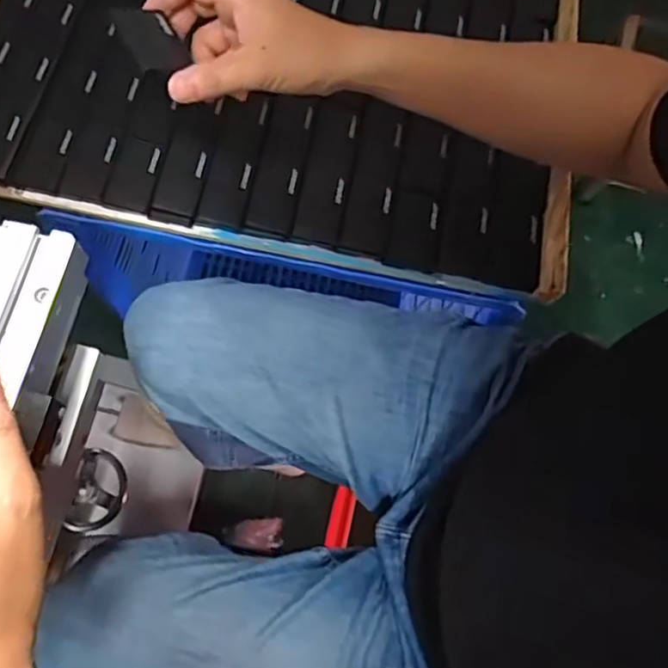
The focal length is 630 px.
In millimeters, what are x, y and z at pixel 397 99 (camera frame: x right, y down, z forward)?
(47, -178, 458)

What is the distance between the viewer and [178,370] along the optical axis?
1.688 ft

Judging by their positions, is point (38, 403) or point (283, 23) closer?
point (38, 403)

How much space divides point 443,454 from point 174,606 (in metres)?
0.249

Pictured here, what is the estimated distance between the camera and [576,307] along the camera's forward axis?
4.446 feet

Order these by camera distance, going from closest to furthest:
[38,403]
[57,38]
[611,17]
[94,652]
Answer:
[38,403] < [94,652] < [57,38] < [611,17]

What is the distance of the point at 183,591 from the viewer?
0.534 m

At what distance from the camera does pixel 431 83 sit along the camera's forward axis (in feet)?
1.442

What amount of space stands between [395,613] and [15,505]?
36.5 cm

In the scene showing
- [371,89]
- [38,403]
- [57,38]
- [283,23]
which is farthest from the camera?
[57,38]

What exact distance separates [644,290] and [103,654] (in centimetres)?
120.3

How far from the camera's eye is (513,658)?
0.481m

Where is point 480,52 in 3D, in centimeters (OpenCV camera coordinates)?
(10.3, -20.3, 43.8)

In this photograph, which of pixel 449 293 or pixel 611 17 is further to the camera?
pixel 611 17

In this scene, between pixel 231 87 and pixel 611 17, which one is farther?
pixel 611 17

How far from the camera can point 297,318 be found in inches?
21.20

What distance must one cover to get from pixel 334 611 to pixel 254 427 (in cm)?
16.0

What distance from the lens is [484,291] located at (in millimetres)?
569

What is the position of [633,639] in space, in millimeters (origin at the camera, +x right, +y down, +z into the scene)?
(196, 198, 477)

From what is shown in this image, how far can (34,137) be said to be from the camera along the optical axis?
0.535 m

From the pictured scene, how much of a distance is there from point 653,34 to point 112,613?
147.5cm

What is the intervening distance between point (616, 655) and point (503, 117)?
377 millimetres

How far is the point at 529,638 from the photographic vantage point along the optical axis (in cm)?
48.6
